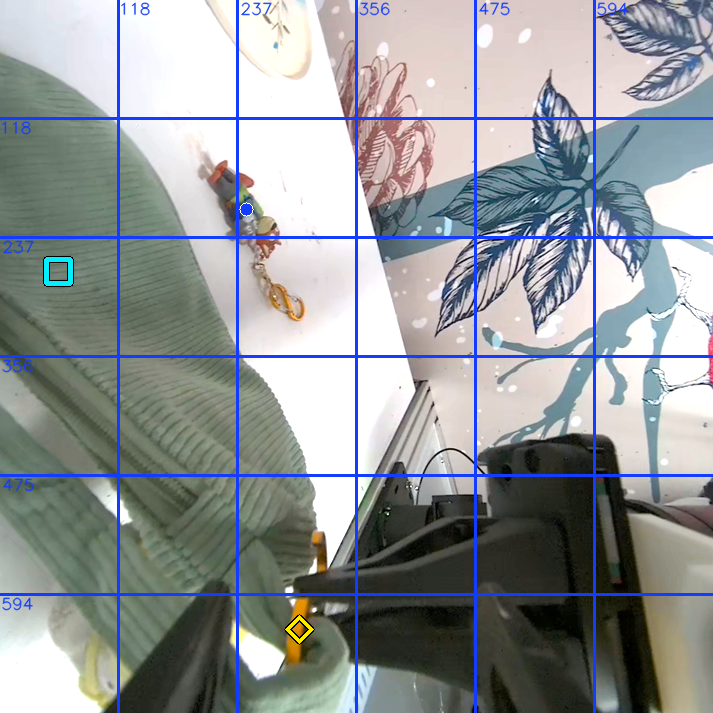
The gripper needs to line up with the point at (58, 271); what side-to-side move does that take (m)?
left: 0.140
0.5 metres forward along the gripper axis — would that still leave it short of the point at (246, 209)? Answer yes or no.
no
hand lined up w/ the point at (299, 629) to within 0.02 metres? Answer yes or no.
no
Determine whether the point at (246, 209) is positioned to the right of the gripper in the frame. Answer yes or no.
no
